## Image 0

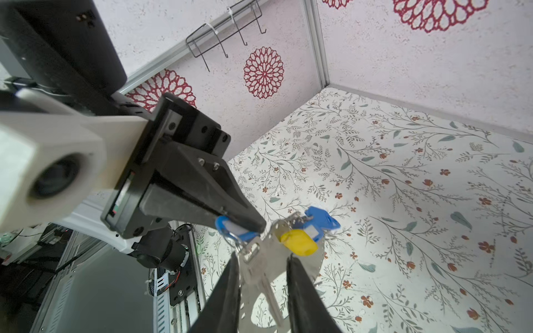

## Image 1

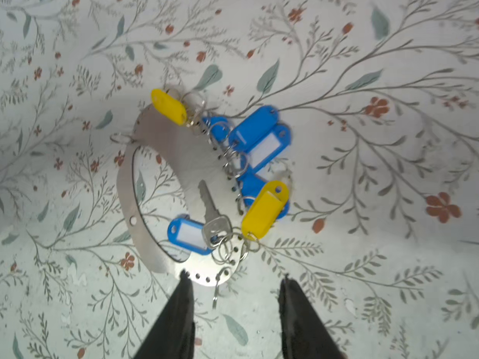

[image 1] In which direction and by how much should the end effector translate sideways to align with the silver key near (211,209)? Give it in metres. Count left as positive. 0.021
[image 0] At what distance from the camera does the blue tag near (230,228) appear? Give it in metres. 0.120
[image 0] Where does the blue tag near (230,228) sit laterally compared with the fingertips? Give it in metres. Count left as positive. 0.021
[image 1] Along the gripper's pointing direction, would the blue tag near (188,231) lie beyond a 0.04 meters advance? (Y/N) Y.
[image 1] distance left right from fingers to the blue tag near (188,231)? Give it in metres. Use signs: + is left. 0.042
